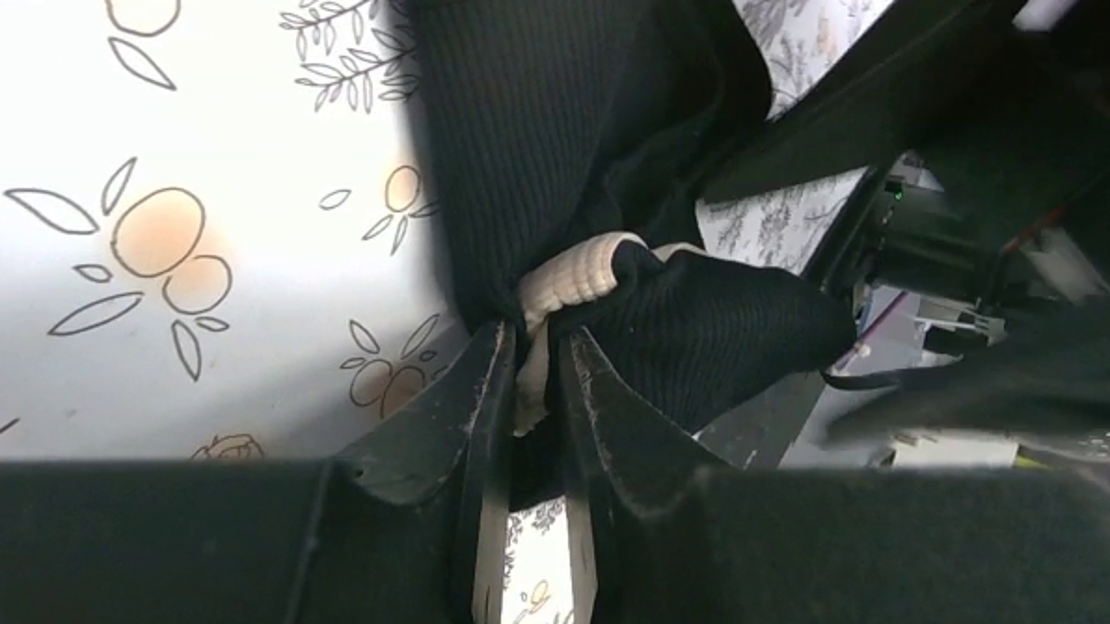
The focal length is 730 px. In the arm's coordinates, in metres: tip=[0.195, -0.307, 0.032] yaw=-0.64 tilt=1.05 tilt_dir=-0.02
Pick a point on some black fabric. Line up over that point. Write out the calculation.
Black fabric: at (596, 73)
Where the gripper would land: (481, 319)
Offset right in the image ≈ 0.010 m
Offset up in the image ≈ 0.052 m
Image right, in the arm's axes = (cos(yaw), sin(yaw)) = (cos(-0.64), sin(-0.64)) = (0.802, -0.597)
Image up, in the arm's axes = (-sin(yaw), cos(yaw)) = (0.597, 0.802)
Move = offset right × image right + offset up × image up = 0.010 × (0.802, -0.597) + 0.052 × (0.597, 0.802) = (0.039, 0.036) m
New position = tip + move = (0.195, -0.307) + (0.039, 0.036) = (0.234, -0.271) m
Length of the move = √(0.039² + 0.036²) = 0.053 m
Already lined up (within 0.02 m)? 0.053 ≥ 0.02, so no
